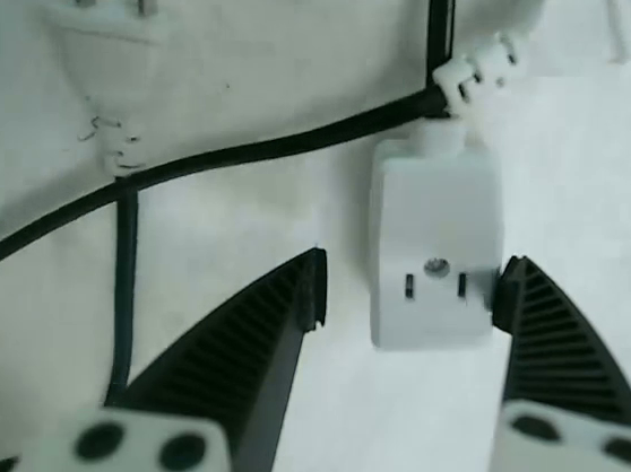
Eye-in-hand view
Q1. In this picture, how far from the camera is the white two-prong plug at (111, 42) in cm? Roughly is fine.
A1. Looks like 12 centimetres.

Q2. Is the breadth of the white rectangular outlet socket block at (434, 200) smaller than 2 centimetres? Yes or no?
A2. no

Q3. Checking: how far is the white rectangular outlet socket block at (434, 200) from my camera right now in cm? Roughly is fine.
A3. Maybe 12 centimetres.

